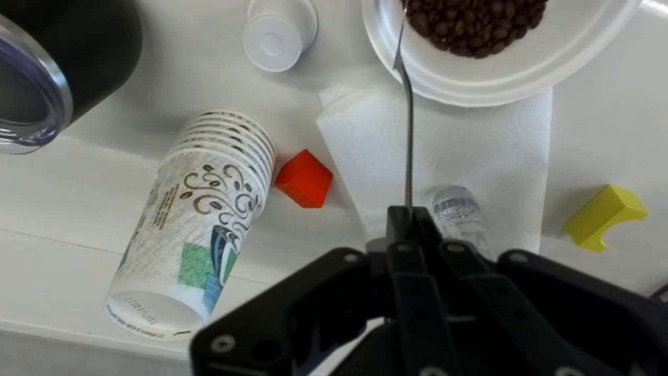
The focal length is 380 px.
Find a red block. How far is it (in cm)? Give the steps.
Position in the image: (303, 179)
Edges: (286, 162), (325, 199)
Span in pixels = √((325 − 286)² + (199 − 162)²) = 54 px
Physical span ≈ 5.0 cm
Depth = focal length × physical span / span in pixels = 380 × 5.0 / 54 = 35.2 cm
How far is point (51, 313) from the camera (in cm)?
42.7
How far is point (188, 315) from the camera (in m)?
0.238
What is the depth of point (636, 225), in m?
0.398
